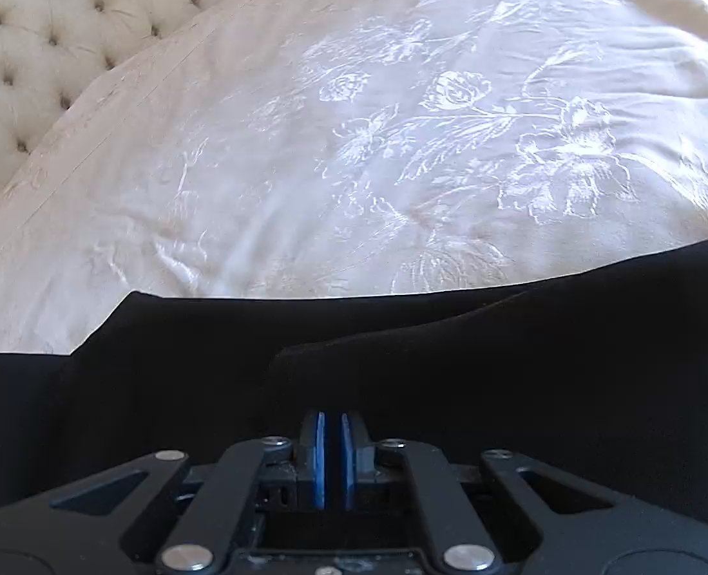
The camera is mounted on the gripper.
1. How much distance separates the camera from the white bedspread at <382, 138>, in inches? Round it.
It's about 13 in away.
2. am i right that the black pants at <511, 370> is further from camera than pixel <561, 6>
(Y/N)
N
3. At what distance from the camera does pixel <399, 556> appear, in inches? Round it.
2 in from the camera.
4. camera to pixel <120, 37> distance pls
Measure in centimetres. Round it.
Its depth is about 106 cm.
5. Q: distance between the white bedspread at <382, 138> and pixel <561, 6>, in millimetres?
About 214 mm, straight-line.
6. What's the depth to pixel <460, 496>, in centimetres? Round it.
The depth is 7 cm.
